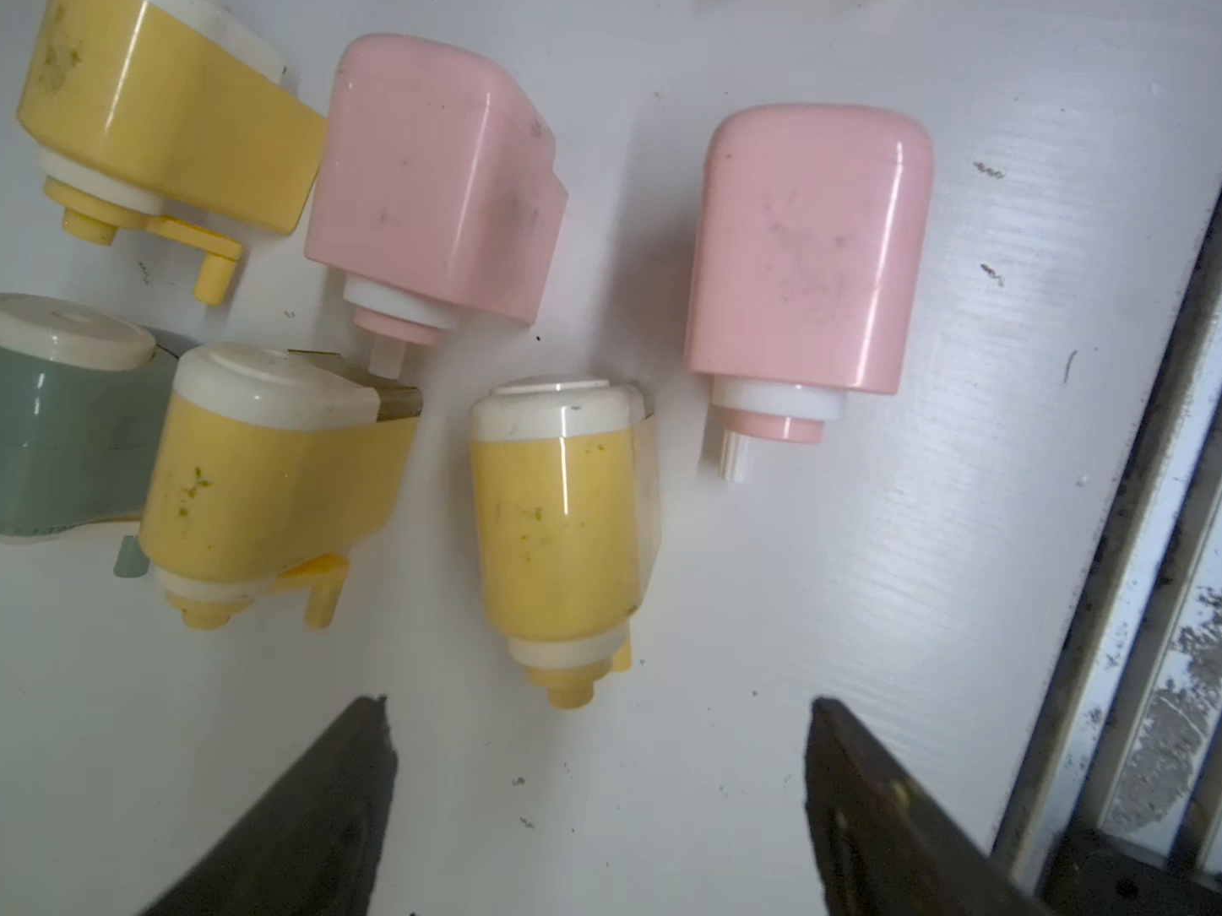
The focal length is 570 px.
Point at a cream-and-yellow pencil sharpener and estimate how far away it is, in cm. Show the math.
Pixel: (157, 108)
Edges: (99, 243), (222, 5)
Size in pixels = sqrt((222 - 99)^2 + (243 - 5)^2) = 268 px
Actual size ≈ 8.5 cm
Depth = focal length * actual size / size in pixels = 570 * 8.5 / 268 = 18.1 cm
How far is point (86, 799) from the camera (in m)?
0.282
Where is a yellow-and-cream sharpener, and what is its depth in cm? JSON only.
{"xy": [562, 436], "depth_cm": 14.2}
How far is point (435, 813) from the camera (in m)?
0.243
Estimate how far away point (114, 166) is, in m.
0.176
